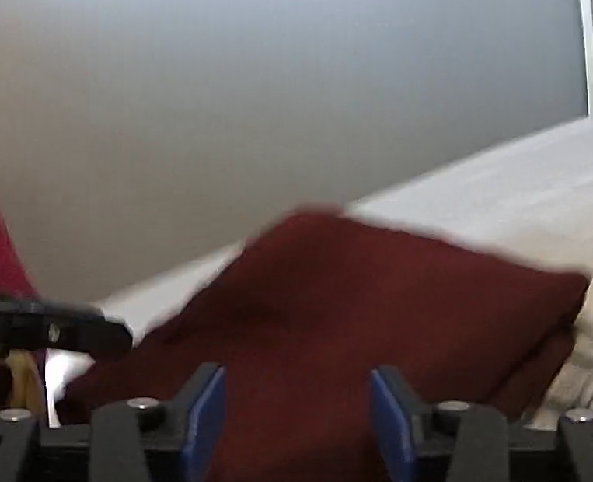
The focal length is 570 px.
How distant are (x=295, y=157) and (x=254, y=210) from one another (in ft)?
0.602

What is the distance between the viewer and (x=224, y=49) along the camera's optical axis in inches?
56.25

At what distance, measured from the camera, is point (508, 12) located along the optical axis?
1715 millimetres

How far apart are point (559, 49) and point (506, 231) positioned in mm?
1526

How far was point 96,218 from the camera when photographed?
4.692 feet

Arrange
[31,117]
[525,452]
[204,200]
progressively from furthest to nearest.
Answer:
[204,200] > [31,117] > [525,452]

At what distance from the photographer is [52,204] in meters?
1.373

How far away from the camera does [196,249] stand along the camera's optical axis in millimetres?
1565

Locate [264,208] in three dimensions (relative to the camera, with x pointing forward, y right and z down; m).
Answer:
(1.609, -0.088, -0.089)

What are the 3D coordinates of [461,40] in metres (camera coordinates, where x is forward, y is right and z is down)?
(1.679, 0.507, -0.617)

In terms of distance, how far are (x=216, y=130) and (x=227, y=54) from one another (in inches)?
7.79

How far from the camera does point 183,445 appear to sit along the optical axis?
87mm

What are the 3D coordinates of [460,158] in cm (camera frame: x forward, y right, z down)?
(181.4, 52.5, -26.6)

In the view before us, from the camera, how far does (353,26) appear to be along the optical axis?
1541 mm

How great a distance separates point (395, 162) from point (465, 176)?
922 mm

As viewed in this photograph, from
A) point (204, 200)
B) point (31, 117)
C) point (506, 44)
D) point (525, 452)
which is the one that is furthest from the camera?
point (506, 44)

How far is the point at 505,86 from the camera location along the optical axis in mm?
1798

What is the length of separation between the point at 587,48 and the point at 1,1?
1.889 metres

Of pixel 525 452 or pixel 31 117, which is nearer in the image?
pixel 525 452

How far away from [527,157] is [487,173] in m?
0.087

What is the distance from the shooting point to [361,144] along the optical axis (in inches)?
65.41

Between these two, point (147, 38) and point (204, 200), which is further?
point (204, 200)

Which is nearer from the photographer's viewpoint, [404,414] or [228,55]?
[404,414]
